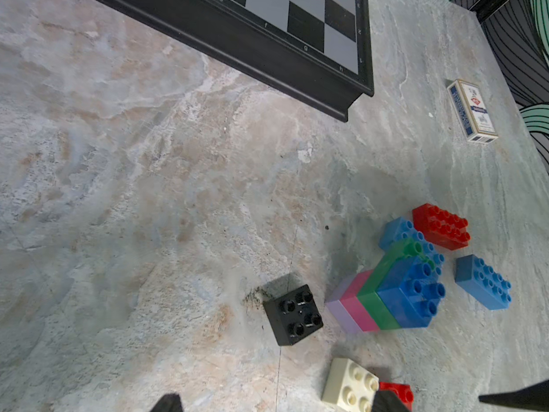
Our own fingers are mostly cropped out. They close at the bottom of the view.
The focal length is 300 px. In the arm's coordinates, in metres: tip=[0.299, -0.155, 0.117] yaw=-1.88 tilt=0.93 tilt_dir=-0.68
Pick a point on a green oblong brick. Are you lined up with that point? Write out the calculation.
Green oblong brick: pixel (407, 247)
Where the gripper would land if lowered vertically: (199, 383)
Error right in the image ≈ 0.137 m
Error up in the image ≈ 0.087 m
Image right, in the arm's axes = (cos(yaw), sin(yaw)) = (cos(-1.88), sin(-1.88)) = (-0.304, -0.953)
Image up, in the arm's axes = (-sin(yaw), cos(yaw)) = (0.953, -0.304)
Move = error right * image right + error up * image up = 0.137 * (-0.304, -0.953) + 0.087 * (0.953, -0.304) = (0.041, -0.157) m
New position = tip + move = (0.299, -0.155) + (0.041, -0.157) = (0.340, -0.312) m
Length of the move = sqrt(0.041^2 + (-0.157)^2) = 0.162 m
Lined up (within 0.02 m)? 0.162 >= 0.02, so no
